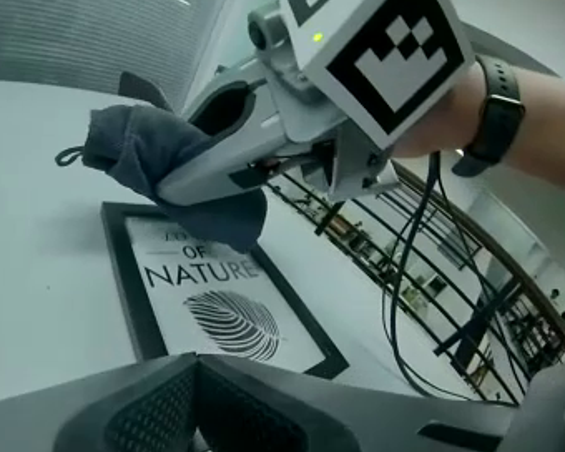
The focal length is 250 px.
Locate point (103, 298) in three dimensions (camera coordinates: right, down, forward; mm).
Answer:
(-103, 44, 120)

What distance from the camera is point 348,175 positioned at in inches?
5.87

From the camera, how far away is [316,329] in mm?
215

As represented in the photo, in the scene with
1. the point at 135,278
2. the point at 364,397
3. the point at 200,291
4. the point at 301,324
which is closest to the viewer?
the point at 364,397

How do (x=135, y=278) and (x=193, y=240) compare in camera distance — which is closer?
(x=135, y=278)

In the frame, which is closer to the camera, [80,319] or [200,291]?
[80,319]

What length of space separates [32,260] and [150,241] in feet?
0.296

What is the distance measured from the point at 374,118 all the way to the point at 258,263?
0.556 feet

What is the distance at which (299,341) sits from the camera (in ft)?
0.623

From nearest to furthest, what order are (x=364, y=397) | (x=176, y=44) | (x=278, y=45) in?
(x=364, y=397) → (x=278, y=45) → (x=176, y=44)

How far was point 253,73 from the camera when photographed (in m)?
0.151

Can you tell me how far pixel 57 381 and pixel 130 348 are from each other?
0.138 feet

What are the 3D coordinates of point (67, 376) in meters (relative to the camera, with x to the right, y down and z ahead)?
(-0.092, 0.071, 0.075)

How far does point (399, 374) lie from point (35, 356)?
313mm

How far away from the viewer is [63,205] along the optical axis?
156 millimetres

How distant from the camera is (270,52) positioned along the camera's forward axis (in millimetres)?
124

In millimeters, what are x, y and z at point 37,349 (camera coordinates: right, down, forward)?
(-110, 61, 73)

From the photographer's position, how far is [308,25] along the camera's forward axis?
0.091 meters

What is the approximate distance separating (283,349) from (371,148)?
0.139m

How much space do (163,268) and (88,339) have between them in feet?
0.249

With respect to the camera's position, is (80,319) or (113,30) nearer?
(80,319)

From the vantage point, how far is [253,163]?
13.4cm

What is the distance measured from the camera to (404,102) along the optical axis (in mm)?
110
